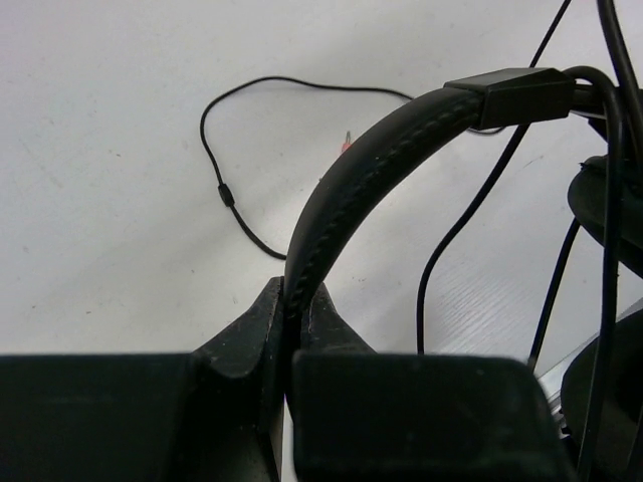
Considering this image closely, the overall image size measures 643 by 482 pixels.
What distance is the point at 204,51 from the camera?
1.249 feet

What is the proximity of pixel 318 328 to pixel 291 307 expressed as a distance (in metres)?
0.02

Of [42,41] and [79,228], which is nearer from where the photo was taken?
[79,228]

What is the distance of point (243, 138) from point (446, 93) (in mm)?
295

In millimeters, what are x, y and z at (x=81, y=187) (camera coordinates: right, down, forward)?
(-211, -52, 355)

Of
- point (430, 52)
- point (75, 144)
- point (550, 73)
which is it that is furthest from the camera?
point (430, 52)

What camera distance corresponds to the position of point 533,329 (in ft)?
1.14

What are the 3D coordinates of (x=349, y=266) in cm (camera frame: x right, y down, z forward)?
(3.1, 1.9, 35.0)

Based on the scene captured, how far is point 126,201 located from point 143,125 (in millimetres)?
75

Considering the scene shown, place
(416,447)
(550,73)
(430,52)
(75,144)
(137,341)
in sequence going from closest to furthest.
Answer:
(416,447)
(550,73)
(137,341)
(75,144)
(430,52)

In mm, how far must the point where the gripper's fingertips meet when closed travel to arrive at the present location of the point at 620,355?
131

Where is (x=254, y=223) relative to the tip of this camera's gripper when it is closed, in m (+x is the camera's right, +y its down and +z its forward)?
(-0.048, -0.036, 0.205)

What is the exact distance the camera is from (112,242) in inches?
13.68

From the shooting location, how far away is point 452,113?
0.307 feet

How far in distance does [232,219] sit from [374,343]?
0.17 meters

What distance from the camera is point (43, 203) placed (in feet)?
1.15

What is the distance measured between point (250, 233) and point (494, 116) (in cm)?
27.4

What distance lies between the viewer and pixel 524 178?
14.54 inches

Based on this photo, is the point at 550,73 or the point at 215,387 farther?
the point at 550,73

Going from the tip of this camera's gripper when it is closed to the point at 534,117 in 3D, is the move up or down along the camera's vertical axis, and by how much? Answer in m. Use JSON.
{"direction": "up", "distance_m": 0.049}

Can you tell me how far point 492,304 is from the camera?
1.145ft

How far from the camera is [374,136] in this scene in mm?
102

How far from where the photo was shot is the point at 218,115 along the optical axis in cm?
37.0

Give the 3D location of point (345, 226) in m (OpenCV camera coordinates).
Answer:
(0.008, -0.005, 0.101)

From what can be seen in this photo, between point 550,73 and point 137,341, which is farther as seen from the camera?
point 137,341

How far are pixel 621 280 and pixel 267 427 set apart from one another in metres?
0.40

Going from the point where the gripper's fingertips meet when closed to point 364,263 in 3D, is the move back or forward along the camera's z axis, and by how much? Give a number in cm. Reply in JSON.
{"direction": "forward", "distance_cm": 20.2}
